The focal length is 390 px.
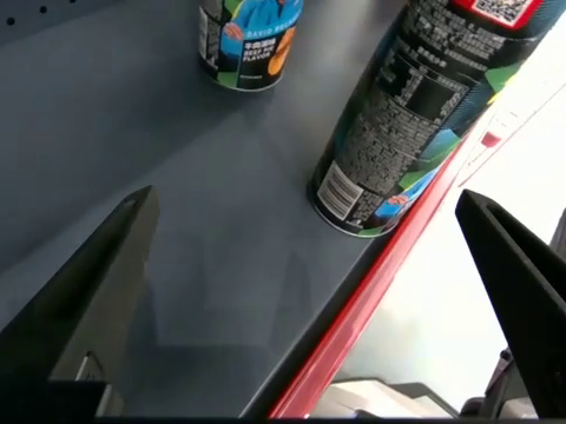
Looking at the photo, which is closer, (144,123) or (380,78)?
(380,78)

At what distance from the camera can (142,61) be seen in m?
0.286

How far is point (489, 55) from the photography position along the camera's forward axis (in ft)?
0.462

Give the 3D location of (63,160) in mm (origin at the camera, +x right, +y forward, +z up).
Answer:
(-131, 229, 31)

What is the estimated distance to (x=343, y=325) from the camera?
21.6 centimetres

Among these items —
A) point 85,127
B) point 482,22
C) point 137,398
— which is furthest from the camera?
point 85,127

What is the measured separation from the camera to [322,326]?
211mm

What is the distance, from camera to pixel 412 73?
15.7 centimetres

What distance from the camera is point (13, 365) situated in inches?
2.60

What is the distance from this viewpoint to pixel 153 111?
263mm

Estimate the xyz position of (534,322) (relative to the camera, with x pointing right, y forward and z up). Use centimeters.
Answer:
(5.8, 8.9, -2.6)

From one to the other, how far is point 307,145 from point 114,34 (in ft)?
0.565

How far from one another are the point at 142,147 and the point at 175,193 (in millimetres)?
41

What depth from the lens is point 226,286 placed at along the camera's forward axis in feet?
0.672

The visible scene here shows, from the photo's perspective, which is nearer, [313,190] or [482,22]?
[482,22]

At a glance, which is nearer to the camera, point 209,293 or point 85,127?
point 209,293

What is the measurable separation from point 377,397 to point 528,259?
38.19 inches

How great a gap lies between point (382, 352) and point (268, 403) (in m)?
0.998

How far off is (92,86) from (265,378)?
0.223 metres

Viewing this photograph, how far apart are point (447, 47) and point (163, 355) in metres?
0.179

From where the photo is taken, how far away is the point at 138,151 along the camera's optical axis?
24.3 centimetres

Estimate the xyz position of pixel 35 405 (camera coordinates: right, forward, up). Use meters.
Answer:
(-0.039, 0.060, -0.031)

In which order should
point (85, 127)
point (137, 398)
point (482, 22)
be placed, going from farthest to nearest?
point (85, 127) > point (137, 398) > point (482, 22)
